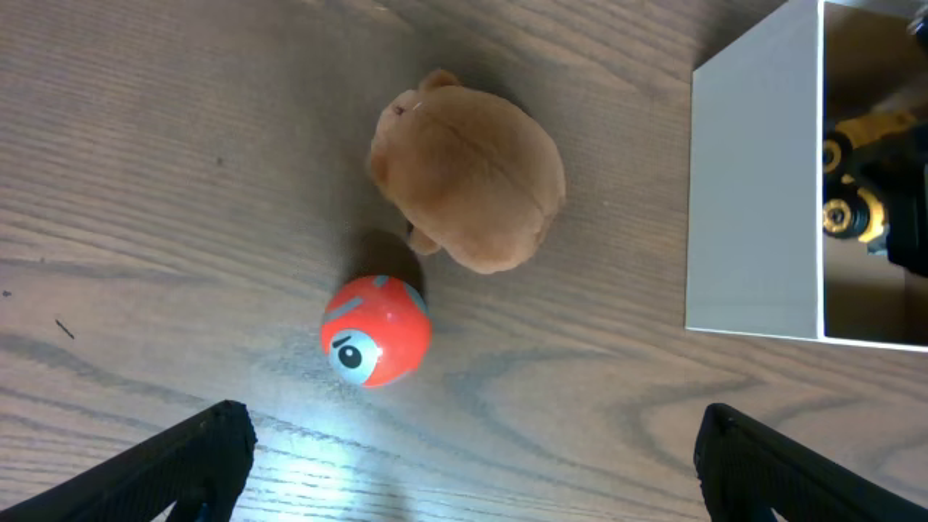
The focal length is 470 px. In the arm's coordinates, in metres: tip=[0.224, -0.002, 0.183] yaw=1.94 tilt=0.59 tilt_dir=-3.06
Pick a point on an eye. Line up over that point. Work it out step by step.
Eye: at (353, 354)
Going straight down, the gripper lands at: (410, 358)
Error right in the picture ≈ -0.028 m
Error up in the picture ≈ 0.003 m
Picture right, in the arm's axes = (cos(yaw), sin(yaw)) = (cos(1.94), sin(1.94)) = (-0.361, 0.933)
Picture up, in the arm's axes = (-sin(yaw), cos(yaw)) = (-0.933, -0.361)
Move = error right × picture right + error up × picture up = -0.028 × (-0.361, 0.933) + 0.003 × (-0.933, -0.361) = (0.007, -0.027) m
Goal = tip + move = (0.224, -0.002) + (0.007, -0.027) = (0.231, -0.029) m
Length of the move = √(0.007² + (-0.027)²) = 0.028 m
Lined up before the move (within 0.02 m)? 0.028 ≥ 0.02, so no
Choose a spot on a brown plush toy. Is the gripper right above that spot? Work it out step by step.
Brown plush toy: at (466, 158)
Going straight down, the gripper lands at: (410, 358)
Error right in the picture ≈ 0.022 m
Error up in the picture ≈ 0.096 m
Picture right, in the arm's axes = (cos(yaw), sin(yaw)) = (cos(1.94), sin(1.94)) = (-0.361, 0.933)
Picture up, in the arm's axes = (-sin(yaw), cos(yaw)) = (-0.933, -0.361)
Move = error right × picture right + error up × picture up = 0.022 × (-0.361, 0.933) + 0.096 × (-0.933, -0.361) = (-0.098, -0.014) m
Goal = tip + move = (0.224, -0.002) + (-0.098, -0.014) = (0.126, -0.016) m
Length of the move = √((-0.098)² + (-0.014)²) = 0.099 m
Lined up (within 0.02 m)? 0.099 ≥ 0.02, so no
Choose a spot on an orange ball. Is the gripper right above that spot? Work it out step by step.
Orange ball: at (374, 335)
Going straight down, the gripper lands at: (410, 358)
Error right in the picture ≈ -0.018 m
Error up in the picture ≈ 0.012 m
Picture right, in the arm's axes = (cos(yaw), sin(yaw)) = (cos(1.94), sin(1.94)) = (-0.361, 0.933)
Picture up, in the arm's axes = (-sin(yaw), cos(yaw)) = (-0.933, -0.361)
Move = error right × picture right + error up × picture up = -0.018 × (-0.361, 0.933) + 0.012 × (-0.933, -0.361) = (-0.005, -0.021) m
Goal = tip + move = (0.224, -0.002) + (-0.005, -0.021) = (0.219, -0.023) m
Length of the move = √((-0.005)² + (-0.021)²) = 0.022 m
Lined up (within 0.02 m)? 0.022 ≥ 0.02, so no
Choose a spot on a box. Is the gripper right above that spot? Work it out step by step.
Box: at (790, 283)
Going straight down, the gripper lands at: (410, 358)
Error right in the picture ≈ 0.188 m
Error up in the picture ≈ 0.039 m
Picture right, in the arm's axes = (cos(yaw), sin(yaw)) = (cos(1.94), sin(1.94)) = (-0.361, 0.933)
Picture up, in the arm's axes = (-sin(yaw), cos(yaw)) = (-0.933, -0.361)
Move = error right × picture right + error up × picture up = 0.188 × (-0.361, 0.933) + 0.039 × (-0.933, -0.361) = (-0.104, 0.161) m
Goal = tip + move = (0.224, -0.002) + (-0.104, 0.161) = (0.120, 0.159) m
Length of the move = √((-0.104)² + 0.161²) = 0.192 m
Lined up (within 0.02 m)? 0.192 ≥ 0.02, so no
